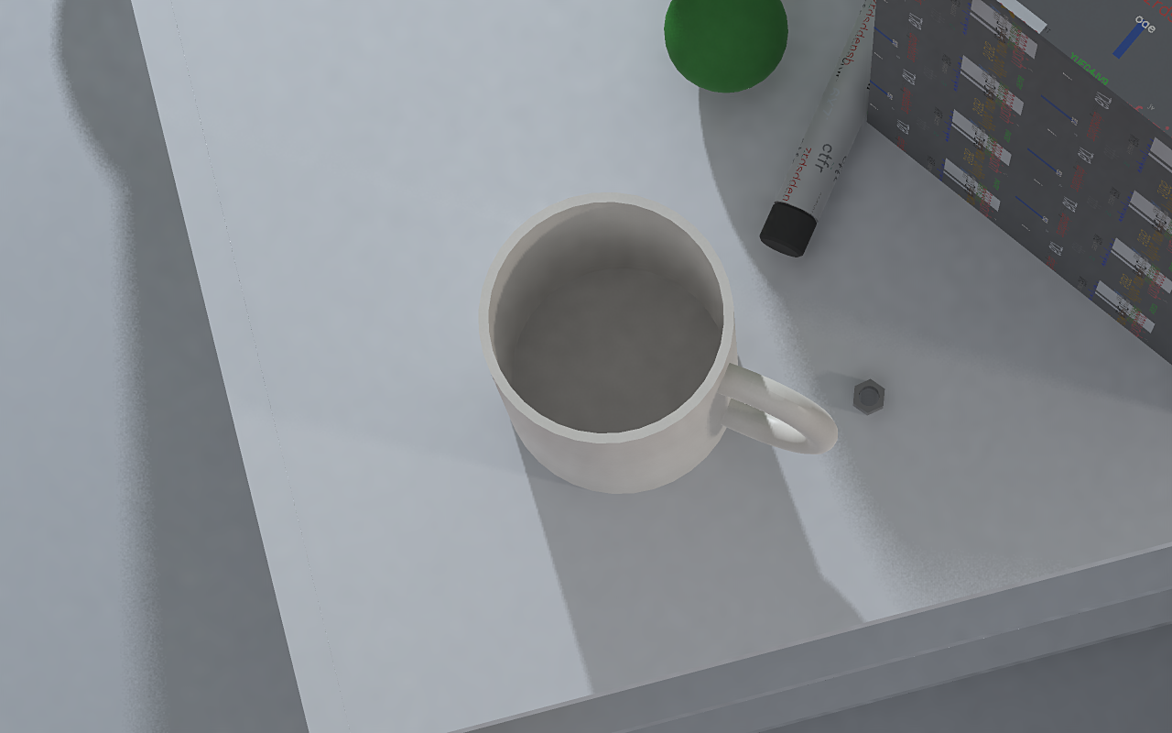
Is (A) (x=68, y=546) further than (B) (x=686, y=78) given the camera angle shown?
Yes

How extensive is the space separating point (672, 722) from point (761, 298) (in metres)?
0.298

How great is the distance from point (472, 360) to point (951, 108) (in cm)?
18.6

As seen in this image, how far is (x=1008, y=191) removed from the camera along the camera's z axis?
3.852ft

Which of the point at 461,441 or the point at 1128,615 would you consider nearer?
the point at 461,441

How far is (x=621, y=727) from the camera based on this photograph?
1.339 m

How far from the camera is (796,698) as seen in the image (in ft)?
4.837

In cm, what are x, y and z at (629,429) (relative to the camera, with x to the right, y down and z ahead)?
(1.4, 2.0, 121.5)

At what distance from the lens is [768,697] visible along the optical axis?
4.839ft

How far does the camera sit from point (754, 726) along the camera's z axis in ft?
4.833

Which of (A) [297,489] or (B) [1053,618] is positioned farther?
(B) [1053,618]

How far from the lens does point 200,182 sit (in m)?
1.241

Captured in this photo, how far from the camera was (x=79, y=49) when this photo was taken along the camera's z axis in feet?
5.087

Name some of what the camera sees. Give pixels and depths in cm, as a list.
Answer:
- ball (725, 41): 120.2 cm

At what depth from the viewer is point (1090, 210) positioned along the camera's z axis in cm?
112.0

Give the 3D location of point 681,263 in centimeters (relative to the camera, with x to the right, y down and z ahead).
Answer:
(3.0, -3.2, 118.3)

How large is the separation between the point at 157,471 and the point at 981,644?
13.11 inches

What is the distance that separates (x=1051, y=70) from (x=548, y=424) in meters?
0.193
